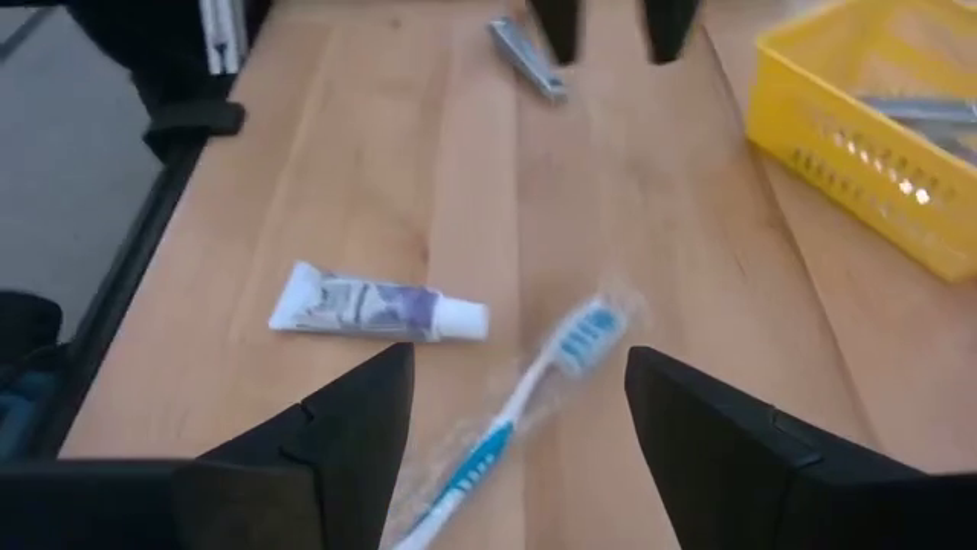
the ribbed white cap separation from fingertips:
10.3cm
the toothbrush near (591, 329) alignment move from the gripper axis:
right 3.5cm, down 4.0cm
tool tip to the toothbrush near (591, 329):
11.0cm
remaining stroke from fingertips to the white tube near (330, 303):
11.0cm
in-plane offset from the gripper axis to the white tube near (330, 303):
left 8.1cm, down 3.4cm
